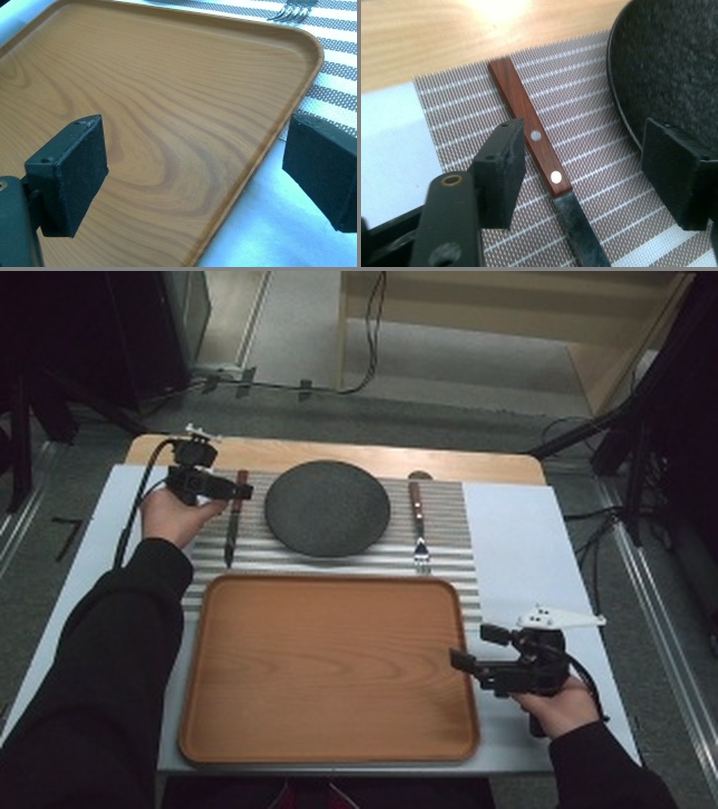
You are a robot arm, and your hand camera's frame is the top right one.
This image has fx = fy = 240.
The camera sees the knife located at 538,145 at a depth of 14.4 cm.
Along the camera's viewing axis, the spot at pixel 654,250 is 13.8 cm out.
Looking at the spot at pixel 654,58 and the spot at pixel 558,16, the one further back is the spot at pixel 558,16.
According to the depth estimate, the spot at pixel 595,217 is 14.2 cm from the camera.
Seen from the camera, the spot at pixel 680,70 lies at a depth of 17.8 cm.
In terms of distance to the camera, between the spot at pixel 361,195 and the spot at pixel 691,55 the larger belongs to the spot at pixel 691,55.
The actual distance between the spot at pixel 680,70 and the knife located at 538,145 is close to 12.7 cm.
